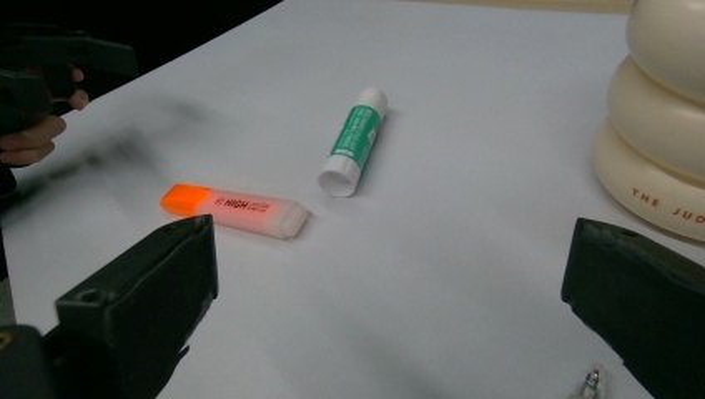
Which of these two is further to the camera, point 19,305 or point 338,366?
point 19,305

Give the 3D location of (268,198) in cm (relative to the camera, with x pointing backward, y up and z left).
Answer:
(-23.6, 0.0, 5.4)

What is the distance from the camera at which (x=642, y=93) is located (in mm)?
150

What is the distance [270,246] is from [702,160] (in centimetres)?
20.8

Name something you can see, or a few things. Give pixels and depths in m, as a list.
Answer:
- highlighter [236, 210]: 0.234 m
- holder [664, 125]: 0.142 m

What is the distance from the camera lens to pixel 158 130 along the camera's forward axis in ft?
1.251

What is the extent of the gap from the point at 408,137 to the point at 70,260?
266mm

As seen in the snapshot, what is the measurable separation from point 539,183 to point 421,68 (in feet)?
0.576

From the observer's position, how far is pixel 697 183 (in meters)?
0.145

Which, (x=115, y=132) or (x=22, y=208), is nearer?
(x=22, y=208)

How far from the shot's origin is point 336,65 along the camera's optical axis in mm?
385

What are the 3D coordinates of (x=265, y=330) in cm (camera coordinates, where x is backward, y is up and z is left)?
(-18.5, -6.7, 4.4)

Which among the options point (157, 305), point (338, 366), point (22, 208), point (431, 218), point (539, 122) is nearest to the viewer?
point (157, 305)

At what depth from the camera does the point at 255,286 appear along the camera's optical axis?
20.6 centimetres

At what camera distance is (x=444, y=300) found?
172mm

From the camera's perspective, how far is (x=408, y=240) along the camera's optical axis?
0.663 feet

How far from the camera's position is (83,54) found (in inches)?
12.10

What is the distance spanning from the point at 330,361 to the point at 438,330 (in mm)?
51
